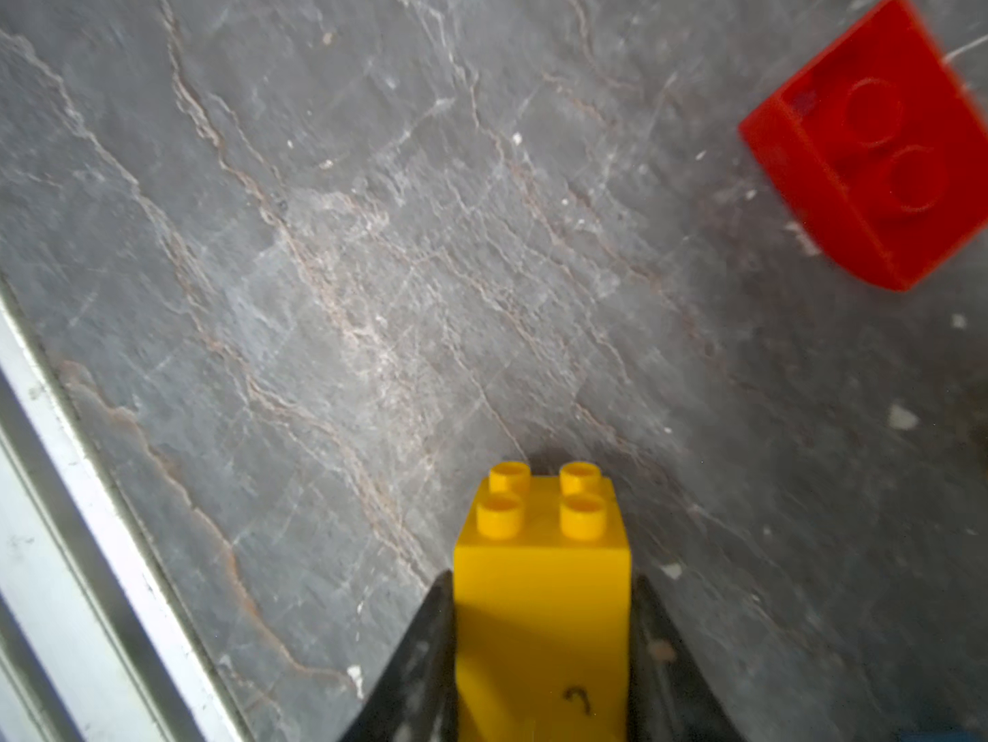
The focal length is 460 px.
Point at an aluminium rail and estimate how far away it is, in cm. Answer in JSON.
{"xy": [26, 490], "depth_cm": 12.2}
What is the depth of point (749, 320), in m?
0.12
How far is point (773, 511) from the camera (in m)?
0.12
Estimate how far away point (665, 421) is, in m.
0.12
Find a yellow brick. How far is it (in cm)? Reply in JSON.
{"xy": [543, 625], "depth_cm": 7.5}
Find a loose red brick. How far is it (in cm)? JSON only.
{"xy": [882, 142], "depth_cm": 9.5}
